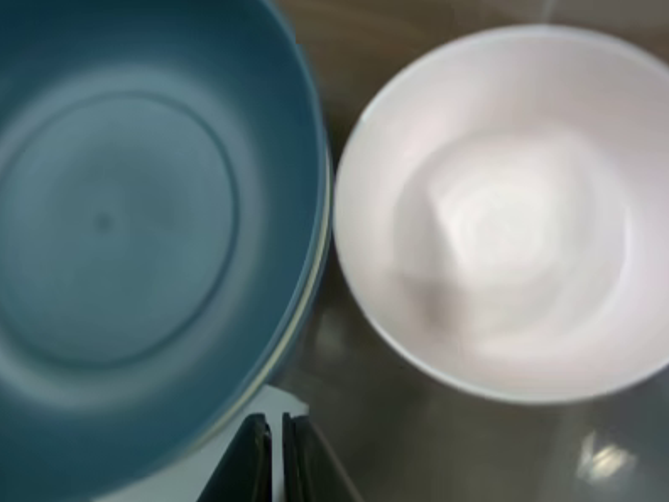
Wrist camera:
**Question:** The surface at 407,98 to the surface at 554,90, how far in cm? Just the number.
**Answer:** 5.4

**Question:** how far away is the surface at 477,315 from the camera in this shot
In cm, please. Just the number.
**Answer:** 21.4

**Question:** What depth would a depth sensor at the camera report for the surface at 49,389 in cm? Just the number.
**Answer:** 20.2

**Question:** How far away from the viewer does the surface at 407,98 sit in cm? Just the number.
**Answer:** 19.7

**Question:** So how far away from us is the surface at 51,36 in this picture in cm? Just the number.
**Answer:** 21.7

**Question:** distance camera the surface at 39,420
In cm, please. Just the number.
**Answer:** 19.3

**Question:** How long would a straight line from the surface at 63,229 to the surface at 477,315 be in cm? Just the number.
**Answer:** 17.3

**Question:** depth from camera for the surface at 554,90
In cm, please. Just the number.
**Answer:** 20.3

